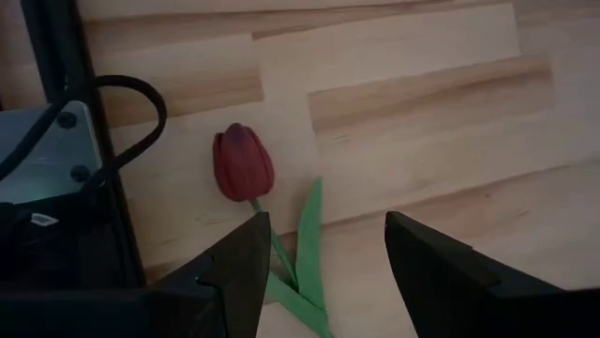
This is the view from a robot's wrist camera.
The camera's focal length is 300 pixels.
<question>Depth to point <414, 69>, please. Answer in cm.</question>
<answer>Looks like 22 cm.</answer>
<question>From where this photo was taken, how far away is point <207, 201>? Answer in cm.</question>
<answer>Close to 20 cm.</answer>
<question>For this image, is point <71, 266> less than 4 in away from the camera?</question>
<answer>no</answer>
